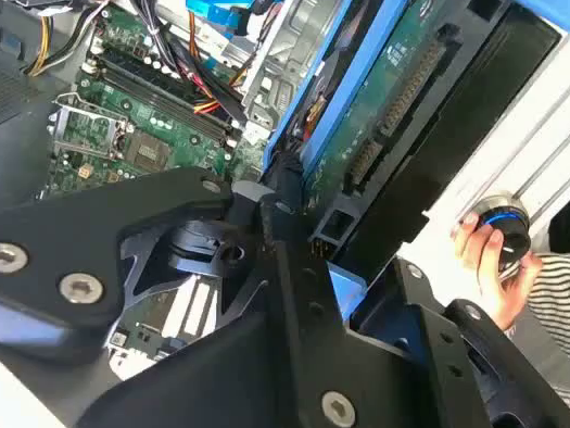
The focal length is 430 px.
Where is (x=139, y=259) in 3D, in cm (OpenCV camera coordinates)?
(-3.2, 1.0, 9.5)

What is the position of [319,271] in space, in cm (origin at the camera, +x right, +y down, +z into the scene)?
(0.7, 1.2, 9.2)

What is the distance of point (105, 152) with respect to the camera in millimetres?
468

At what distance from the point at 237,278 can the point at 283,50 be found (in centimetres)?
21.4

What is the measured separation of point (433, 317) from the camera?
0.095 meters

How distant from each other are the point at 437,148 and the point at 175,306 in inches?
17.90

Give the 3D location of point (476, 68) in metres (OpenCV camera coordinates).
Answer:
(0.044, -0.033, 0.098)

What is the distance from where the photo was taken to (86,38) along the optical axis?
419mm

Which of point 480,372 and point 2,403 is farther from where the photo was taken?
point 480,372

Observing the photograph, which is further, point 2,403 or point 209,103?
point 209,103

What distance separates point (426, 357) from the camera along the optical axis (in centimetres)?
8.2

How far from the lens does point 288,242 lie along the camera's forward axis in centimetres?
9.9

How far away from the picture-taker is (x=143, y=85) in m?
0.415

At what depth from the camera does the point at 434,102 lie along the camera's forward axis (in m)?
0.103

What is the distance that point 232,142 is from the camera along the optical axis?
43.9cm

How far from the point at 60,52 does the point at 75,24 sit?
3.1 centimetres

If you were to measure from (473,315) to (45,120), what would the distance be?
17.03 inches

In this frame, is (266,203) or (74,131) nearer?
(266,203)

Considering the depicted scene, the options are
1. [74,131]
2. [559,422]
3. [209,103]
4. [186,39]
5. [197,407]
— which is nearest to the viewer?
[197,407]

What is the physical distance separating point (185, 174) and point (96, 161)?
0.414 metres

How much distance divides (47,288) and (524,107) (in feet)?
1.607

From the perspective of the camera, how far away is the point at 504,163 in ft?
1.556

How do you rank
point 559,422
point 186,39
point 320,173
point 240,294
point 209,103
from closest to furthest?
point 559,422 < point 240,294 < point 320,173 < point 209,103 < point 186,39
